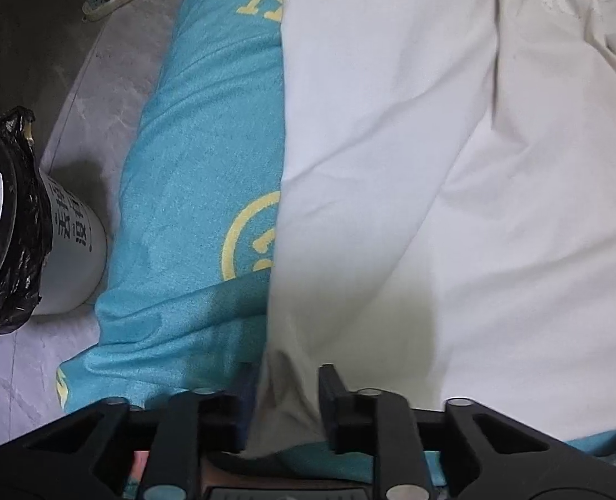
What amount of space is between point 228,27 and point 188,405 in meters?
0.272

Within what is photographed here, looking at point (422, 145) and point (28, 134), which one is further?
point (28, 134)

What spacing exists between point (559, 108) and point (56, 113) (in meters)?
0.795

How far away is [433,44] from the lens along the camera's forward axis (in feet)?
0.796

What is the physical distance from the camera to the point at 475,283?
220 millimetres

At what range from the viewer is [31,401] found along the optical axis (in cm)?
58.9

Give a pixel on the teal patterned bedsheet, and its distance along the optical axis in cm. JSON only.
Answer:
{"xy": [200, 166], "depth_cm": 25.0}

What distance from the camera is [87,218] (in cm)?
55.1

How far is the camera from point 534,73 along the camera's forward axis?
25.2 centimetres

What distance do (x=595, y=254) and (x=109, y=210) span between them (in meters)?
0.664

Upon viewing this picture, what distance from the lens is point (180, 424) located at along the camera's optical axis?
8.4 cm

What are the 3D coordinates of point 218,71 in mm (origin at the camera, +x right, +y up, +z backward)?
(-60, 124, -262)

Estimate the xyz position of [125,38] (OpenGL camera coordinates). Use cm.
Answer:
(-35.3, 42.6, -68.4)

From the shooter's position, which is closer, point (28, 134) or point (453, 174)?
point (453, 174)

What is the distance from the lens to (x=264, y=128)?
0.252 meters

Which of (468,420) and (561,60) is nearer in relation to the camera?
(468,420)

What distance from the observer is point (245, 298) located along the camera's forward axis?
226mm

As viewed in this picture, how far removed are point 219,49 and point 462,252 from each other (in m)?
0.212
